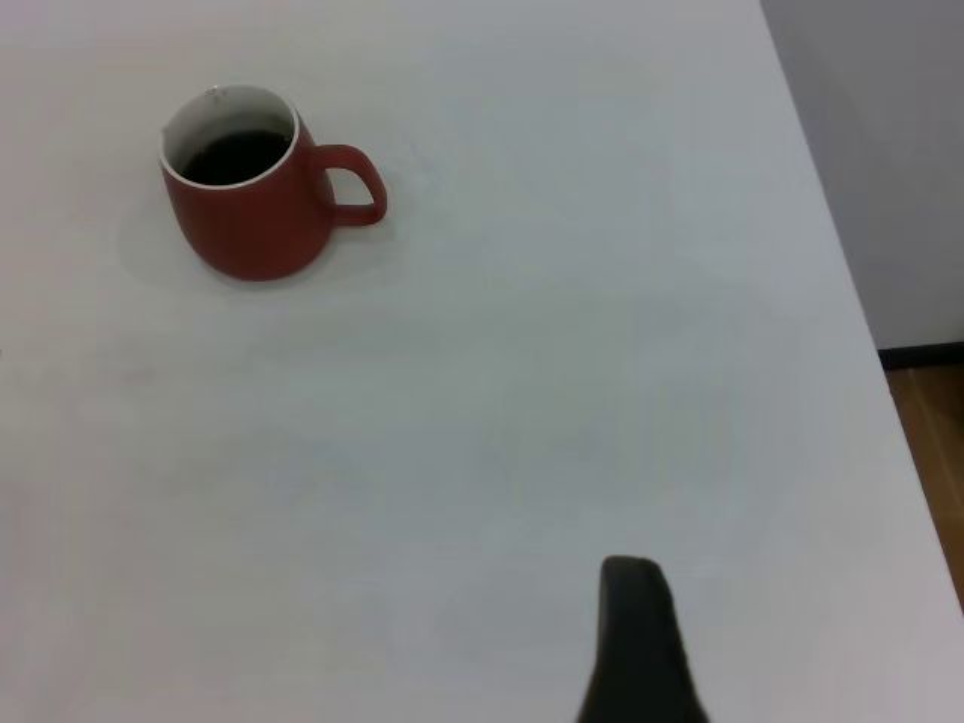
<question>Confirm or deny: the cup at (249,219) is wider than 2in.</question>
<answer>Yes</answer>
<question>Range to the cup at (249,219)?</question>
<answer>527mm</answer>
